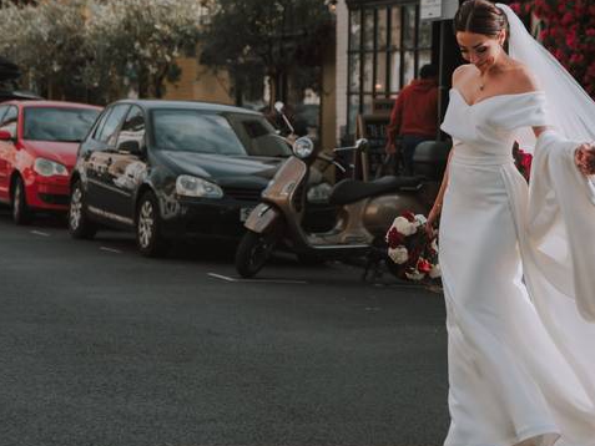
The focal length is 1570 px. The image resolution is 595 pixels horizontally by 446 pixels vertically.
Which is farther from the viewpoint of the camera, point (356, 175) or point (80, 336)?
point (356, 175)

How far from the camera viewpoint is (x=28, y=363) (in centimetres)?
874

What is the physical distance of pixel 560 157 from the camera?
6.39 metres

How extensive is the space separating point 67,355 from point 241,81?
20.8 m

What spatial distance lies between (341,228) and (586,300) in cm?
742

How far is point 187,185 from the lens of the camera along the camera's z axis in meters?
14.7

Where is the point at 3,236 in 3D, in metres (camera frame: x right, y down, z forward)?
(-3.21, 0.14, 17.21)

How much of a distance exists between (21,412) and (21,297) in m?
4.47

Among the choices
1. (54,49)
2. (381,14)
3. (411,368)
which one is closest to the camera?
(411,368)

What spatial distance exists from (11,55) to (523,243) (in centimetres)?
3530

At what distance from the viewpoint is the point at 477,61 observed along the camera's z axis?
665 cm

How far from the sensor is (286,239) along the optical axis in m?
13.8

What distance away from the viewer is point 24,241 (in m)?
16.6

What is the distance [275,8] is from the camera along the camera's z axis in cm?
2835

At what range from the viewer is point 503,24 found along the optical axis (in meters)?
6.70

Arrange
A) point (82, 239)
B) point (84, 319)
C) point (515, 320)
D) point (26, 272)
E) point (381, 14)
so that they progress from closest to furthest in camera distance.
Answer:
1. point (515, 320)
2. point (84, 319)
3. point (26, 272)
4. point (82, 239)
5. point (381, 14)

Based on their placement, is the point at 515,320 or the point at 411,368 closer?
the point at 515,320

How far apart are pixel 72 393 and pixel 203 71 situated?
1068 inches

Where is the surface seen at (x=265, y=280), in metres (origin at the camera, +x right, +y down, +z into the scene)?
(-0.27, 0.49, 13.34)

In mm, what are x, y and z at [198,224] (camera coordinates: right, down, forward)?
(-915, 16, 14615)

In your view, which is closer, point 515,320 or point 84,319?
point 515,320

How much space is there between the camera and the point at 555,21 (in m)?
16.2

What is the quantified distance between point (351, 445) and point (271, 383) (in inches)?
61.4
